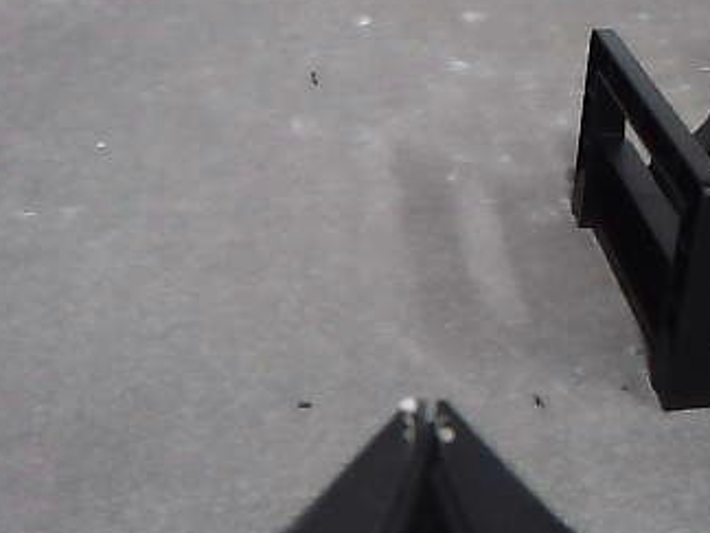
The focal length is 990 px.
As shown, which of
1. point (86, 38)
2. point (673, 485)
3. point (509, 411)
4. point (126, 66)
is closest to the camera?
point (673, 485)

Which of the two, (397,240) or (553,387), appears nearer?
(553,387)

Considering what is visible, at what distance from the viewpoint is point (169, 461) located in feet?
0.96

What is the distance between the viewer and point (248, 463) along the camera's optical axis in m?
0.29

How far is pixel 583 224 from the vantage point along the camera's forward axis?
0.39 meters

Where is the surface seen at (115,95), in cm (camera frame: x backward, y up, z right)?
(-49.9, 8.5, -11.8)

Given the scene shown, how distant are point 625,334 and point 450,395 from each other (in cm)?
6.7

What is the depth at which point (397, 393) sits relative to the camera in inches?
12.26

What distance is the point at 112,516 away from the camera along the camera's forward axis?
27.6 centimetres

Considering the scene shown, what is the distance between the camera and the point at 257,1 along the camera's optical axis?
0.61 metres

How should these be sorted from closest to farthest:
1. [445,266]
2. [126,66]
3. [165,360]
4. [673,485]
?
1. [673,485]
2. [165,360]
3. [445,266]
4. [126,66]

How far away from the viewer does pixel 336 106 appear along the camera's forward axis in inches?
18.99

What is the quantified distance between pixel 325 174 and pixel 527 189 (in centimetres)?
8.6

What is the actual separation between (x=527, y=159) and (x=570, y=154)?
0.067 ft

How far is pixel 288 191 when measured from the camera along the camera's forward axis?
41.5cm

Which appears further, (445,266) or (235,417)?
(445,266)

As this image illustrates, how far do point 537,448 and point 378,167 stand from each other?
17.5 centimetres

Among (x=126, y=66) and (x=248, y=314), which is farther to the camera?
(x=126, y=66)

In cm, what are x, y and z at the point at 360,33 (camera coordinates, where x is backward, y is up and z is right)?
(-55.8, 13.1, 0.3)

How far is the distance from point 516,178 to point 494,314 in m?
0.10

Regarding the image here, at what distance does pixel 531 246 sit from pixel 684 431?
10.5 centimetres

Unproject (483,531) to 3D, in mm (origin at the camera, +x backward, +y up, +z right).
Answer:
(-94, -25, 12)

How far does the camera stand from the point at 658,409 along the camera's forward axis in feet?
0.99
